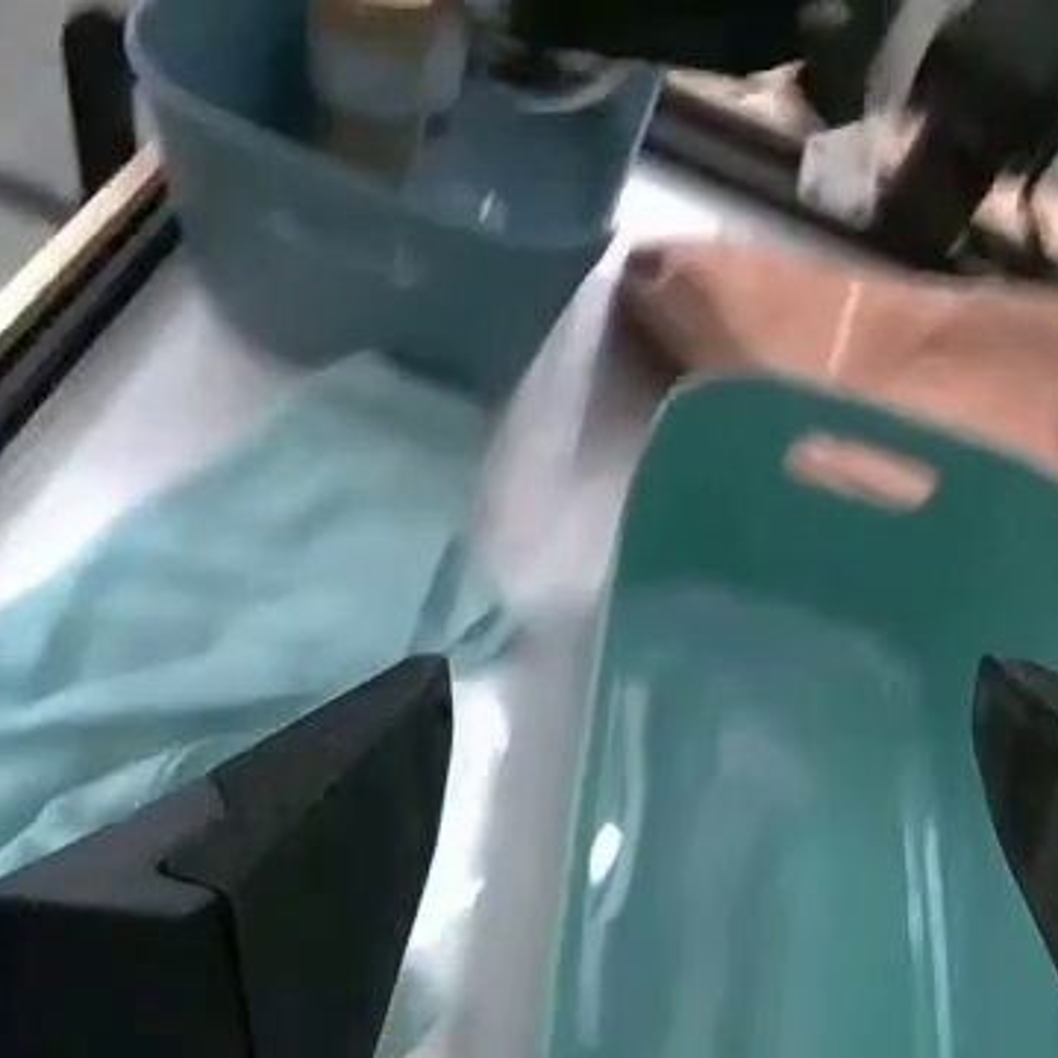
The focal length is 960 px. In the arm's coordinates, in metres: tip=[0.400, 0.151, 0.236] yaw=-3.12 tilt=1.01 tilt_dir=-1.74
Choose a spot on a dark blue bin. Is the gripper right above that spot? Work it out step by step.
Dark blue bin: at (430, 268)
Going straight down, the gripper lands at: (453, 1035)
Gap right in the image ≈ -0.049 m
Gap up in the image ≈ 0.248 m
Image right, in the arm's axes = (cos(yaw), sin(yaw)) = (cos(-3.12), sin(-3.12)) = (-1.000, -0.022)
Image up, in the arm's axes = (-sin(yaw), cos(yaw)) = (0.022, -1.000)
Move = gap right × image right + gap up × image up = -0.049 × (-1.000, -0.022) + 0.248 × (0.022, -1.000) = (0.054, -0.247) m
Target = tip + move = (0.400, 0.151) + (0.054, -0.247) = (0.454, -0.096) m
Length of the move = √(0.054² + (-0.247)²) = 0.253 m
Lined up (within 0.02 m)? 0.253 ≥ 0.02, so no
